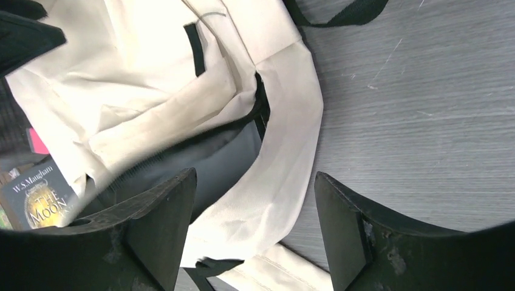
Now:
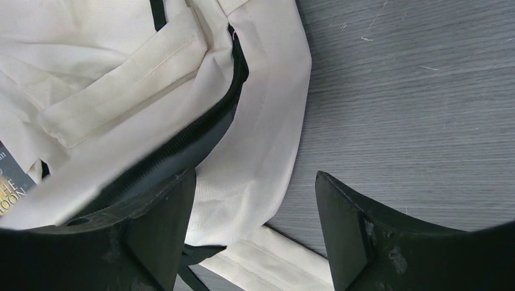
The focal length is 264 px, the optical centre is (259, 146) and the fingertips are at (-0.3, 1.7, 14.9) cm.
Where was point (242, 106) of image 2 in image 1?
[266, 143]
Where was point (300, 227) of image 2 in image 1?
[311, 245]
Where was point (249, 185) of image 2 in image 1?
[268, 208]
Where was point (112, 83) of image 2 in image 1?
[156, 116]
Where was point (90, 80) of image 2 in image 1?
[138, 112]
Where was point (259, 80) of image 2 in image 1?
[279, 120]
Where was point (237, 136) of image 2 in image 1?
[260, 168]
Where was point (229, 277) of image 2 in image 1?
[243, 290]
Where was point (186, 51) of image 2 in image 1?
[219, 93]
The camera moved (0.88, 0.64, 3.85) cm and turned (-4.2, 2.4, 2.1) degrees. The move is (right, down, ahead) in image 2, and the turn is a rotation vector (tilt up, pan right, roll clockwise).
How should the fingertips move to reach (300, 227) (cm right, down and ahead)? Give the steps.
Same point in image 1: (311, 245)
Lens distortion: small
Corrected for the turn = (311, 245) rotated by (4.2, -2.4, -2.1) degrees = (302, 221)
Parallax in y = 221 − 227 = -6 px, too small to triangulate
Depth by eye ≈ 26.2 cm
Right of the camera = (x − centre x) × depth ÷ focal length = (300 − 259) × 26.2 ÷ 264 = 4.1 cm
Down from the camera = (y − centre y) × depth ÷ focal length = (227 − 146) × 26.2 ÷ 264 = 8.0 cm
Offset = (right, down, depth) − fingertips = (4.1, 8.0, 26.2) − (-0.3, 1.7, 14.9) = (4.4, 6.3, 11.3) cm
Between the fingers? no
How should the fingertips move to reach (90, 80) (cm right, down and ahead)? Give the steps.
Same point in image 1: (138, 112)
Lens distortion: small
Corrected for the turn = (138, 112) rotated by (4.2, -2.4, -2.1) degrees = (121, 96)
Parallax in x = 121 − 90 = 31 px
Pixels from centre = 121 − 259 = -138 px
Depth = (focal length × move right − pixels from centre × move ahead) ÷ parallax = (264 × 0.88 − (-138) × 3.85) ÷ 31 = (232.32 − (-531.3)) ÷ 31 = 763.62 ÷ 31 = 24.6 cm
Right of the camera ≈ -15.9 cm
Down from the camera ≈ -6.3 cm
Offset = (right, down, depth) − fingertips = (-15.9, -6.3, 24.6) − (-0.3, 1.7, 14.9) = (-15.6, -8.0, 9.7) cm
Between the fingers? no
